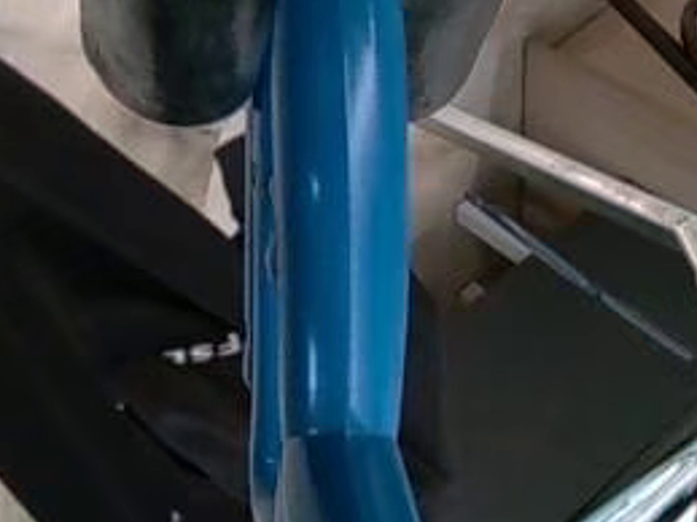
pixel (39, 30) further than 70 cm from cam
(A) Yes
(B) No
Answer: (A) Yes
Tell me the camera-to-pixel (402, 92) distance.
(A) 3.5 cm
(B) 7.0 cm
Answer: (B) 7.0 cm
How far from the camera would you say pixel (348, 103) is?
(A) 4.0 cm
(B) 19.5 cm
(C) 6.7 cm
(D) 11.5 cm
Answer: (C) 6.7 cm
